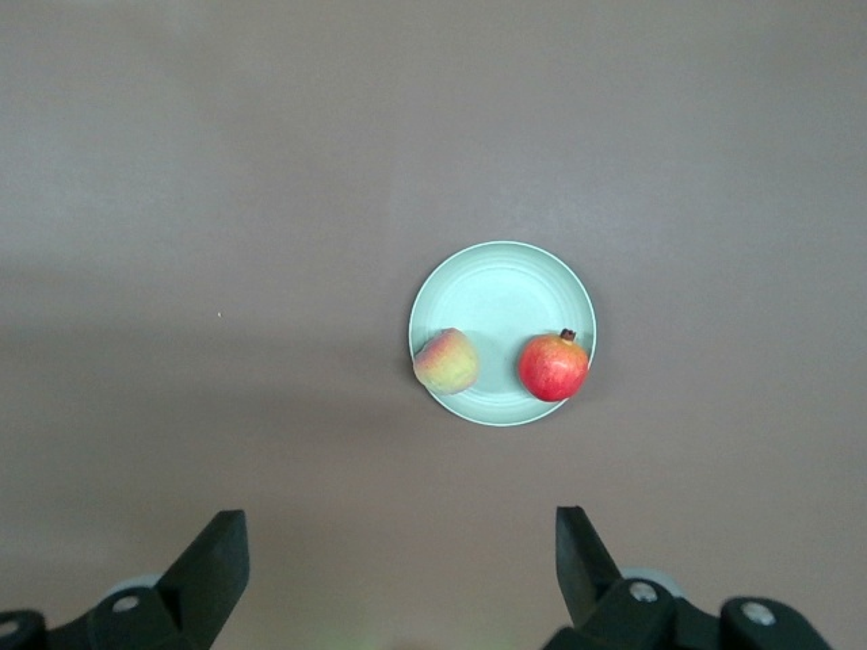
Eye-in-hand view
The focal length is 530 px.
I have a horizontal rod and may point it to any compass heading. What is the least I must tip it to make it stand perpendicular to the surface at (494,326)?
89 deg.
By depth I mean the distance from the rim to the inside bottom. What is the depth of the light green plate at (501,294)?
0.018 metres.
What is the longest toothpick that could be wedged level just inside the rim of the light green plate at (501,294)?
0.212 metres.
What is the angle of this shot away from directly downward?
7 deg.
